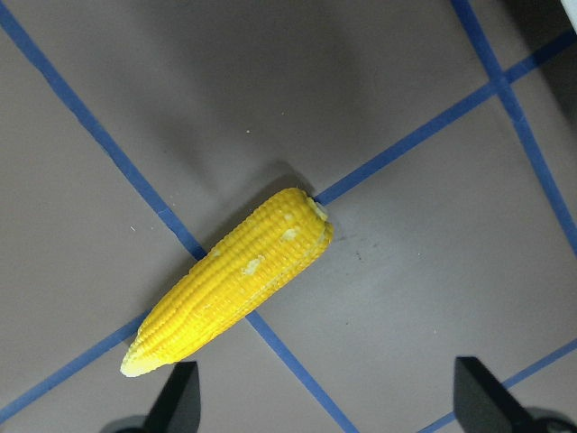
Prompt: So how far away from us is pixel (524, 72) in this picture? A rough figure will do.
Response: 0.28 meters

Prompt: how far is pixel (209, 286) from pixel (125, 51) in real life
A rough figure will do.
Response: 0.15 meters

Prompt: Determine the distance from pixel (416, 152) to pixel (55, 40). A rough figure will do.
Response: 0.24 meters

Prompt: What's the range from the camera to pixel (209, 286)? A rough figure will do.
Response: 0.26 meters

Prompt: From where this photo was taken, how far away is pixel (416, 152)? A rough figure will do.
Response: 0.29 meters

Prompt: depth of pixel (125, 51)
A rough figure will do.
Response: 0.26 meters

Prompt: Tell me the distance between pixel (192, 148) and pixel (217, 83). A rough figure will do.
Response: 0.05 meters

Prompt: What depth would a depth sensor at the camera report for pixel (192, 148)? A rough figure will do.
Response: 0.28 meters

